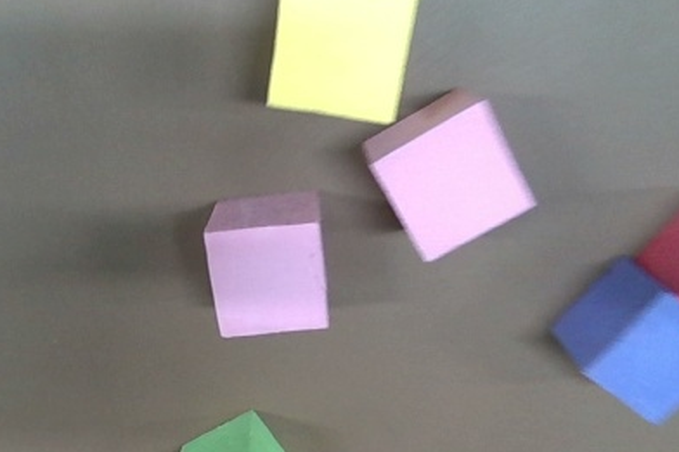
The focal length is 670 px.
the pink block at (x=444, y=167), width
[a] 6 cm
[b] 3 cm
a
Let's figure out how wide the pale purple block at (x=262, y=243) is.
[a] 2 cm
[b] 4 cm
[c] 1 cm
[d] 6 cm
d
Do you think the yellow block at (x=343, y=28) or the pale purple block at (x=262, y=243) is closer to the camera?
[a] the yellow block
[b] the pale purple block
a
